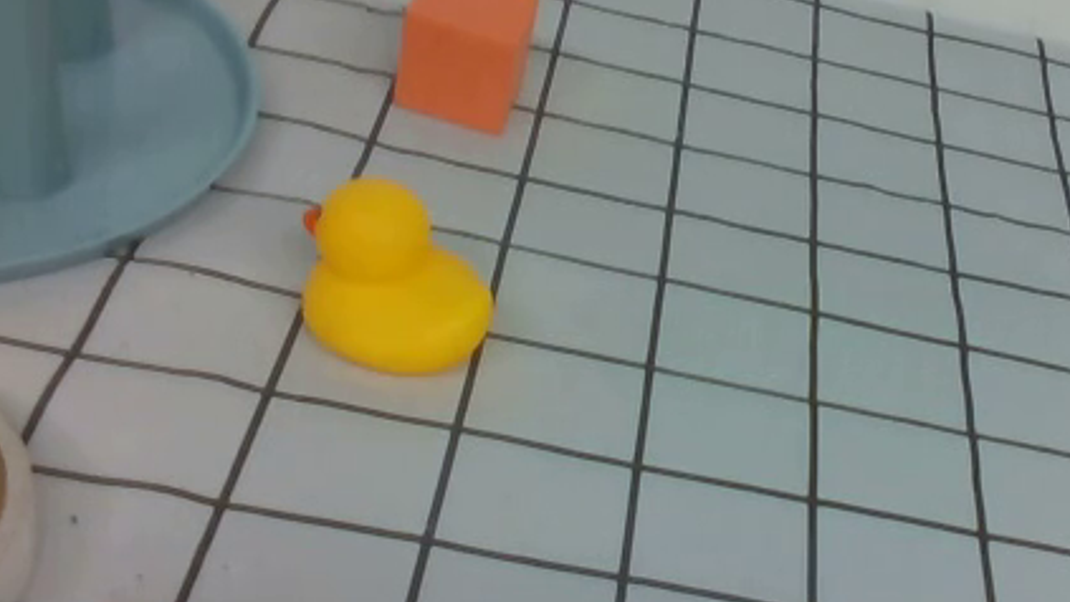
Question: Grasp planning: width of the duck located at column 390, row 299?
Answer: I'd say 5 cm.

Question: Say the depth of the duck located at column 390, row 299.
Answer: About 40 cm.

